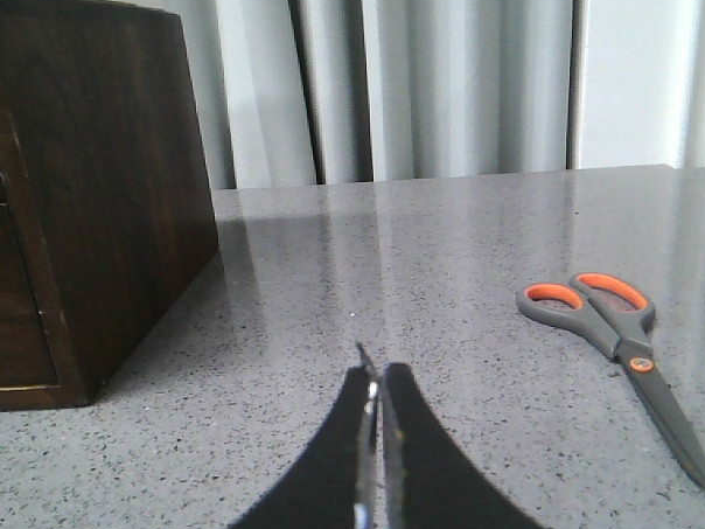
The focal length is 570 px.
Q1. Report the distance the scissors located at [602, 308] lies ahead of the fingertips along the gripper's heading. (in centimeters)
A1. 21.6cm

Q2. Quick one: depth of the drawer located at [25, 353] in centimeters?
A2. 29.5cm

Q3. From the jaws, how far left or right is the drawer located at [25, 353] in centimeters?
A3. left: 17.9cm

